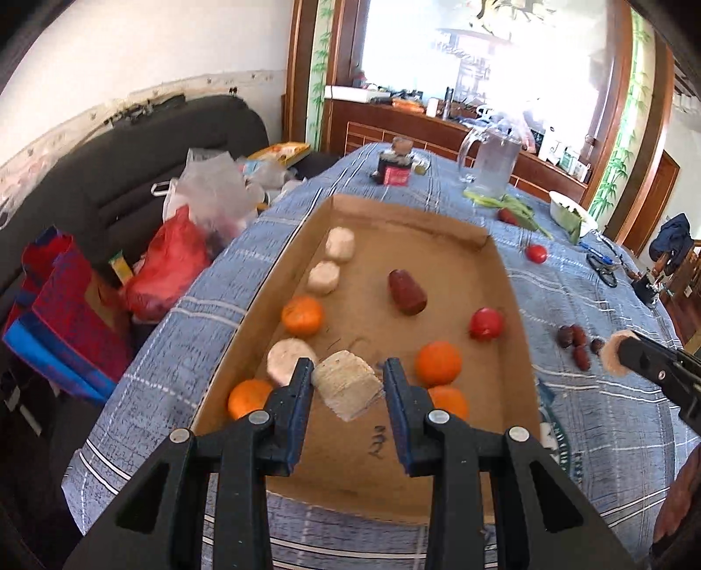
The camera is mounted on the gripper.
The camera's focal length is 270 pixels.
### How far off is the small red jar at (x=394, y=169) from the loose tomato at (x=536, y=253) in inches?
Straight line: 10 inches.

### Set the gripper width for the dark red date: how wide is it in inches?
About 1 inch, judging by the image.

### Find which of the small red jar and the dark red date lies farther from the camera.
The small red jar is deeper.

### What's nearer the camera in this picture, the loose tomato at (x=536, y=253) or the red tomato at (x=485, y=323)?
The nearer one is the red tomato.

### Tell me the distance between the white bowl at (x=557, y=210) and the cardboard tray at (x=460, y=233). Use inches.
The distance is about 15 inches.

